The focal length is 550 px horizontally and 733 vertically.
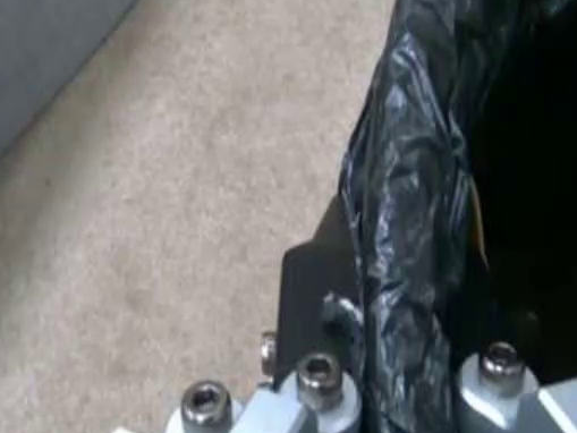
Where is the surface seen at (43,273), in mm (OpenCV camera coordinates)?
(-230, 41, 522)

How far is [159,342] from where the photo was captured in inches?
18.21

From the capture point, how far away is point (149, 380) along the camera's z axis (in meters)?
0.45

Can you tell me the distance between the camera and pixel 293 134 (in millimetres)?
527

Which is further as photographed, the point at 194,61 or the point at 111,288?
the point at 194,61

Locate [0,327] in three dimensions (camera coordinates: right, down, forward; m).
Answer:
(-0.264, 0.076, 0.508)

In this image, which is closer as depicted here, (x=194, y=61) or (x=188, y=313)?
(x=188, y=313)

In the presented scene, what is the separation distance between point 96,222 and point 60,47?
0.16 meters

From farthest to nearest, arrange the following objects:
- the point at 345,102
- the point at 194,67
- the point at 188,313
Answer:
the point at 194,67 > the point at 345,102 > the point at 188,313

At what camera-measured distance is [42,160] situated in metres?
0.59

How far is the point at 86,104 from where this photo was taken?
0.61 metres

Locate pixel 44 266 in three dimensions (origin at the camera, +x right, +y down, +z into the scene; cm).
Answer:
(-23.0, 3.6, 52.6)

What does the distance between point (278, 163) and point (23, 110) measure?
0.927 ft

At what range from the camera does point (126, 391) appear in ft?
1.48

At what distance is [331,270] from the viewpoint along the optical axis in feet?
0.39

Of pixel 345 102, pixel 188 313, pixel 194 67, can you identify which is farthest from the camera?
pixel 194 67

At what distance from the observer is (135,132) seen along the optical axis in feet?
1.88

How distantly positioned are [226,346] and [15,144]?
12.58 inches

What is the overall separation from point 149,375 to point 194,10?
328 millimetres

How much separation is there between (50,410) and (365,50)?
0.38m

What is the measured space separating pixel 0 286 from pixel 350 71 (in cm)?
37.0

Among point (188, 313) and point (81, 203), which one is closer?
point (188, 313)

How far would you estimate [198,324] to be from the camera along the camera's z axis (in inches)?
18.21
